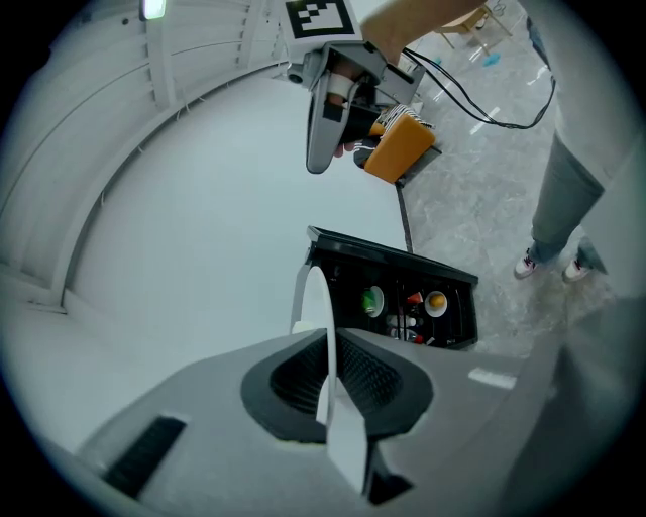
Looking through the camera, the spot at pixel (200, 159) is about 86.7 cm away.
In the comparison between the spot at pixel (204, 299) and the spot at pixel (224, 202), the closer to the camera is the spot at pixel (204, 299).
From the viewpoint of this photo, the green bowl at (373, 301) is 69.3 cm away.
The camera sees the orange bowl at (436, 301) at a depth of 73.6 cm.
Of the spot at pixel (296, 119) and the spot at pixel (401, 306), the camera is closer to the spot at pixel (401, 306).
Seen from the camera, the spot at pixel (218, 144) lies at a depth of 96.1 cm.
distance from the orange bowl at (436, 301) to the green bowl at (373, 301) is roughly 40.2 cm
